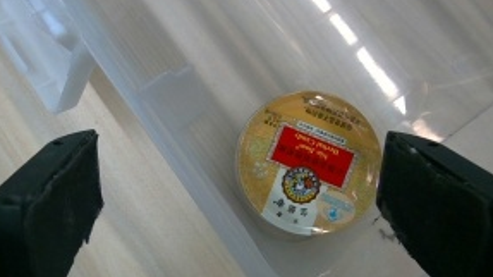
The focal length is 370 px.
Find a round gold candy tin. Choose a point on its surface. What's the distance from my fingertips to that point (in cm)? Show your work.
Where the fingertips would meet: pixel (236, 150), depth ≈ 11.2 cm
Round gold candy tin: pixel (310, 162), depth ≈ 18.0 cm
Ahead = object depth − fingertip depth = 18.0 − 11.2 = 6.8 cm
Right of the fingertips ≈ 4.1 cm
Down from the fingertips ≈ 1.0 cm
Total distance = √(ahead² + right² + down²) = √(6.8² + 4.1² + 1.0²) = 8.0 cm
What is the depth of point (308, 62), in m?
0.212
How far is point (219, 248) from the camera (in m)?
0.204
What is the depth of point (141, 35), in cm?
21.7
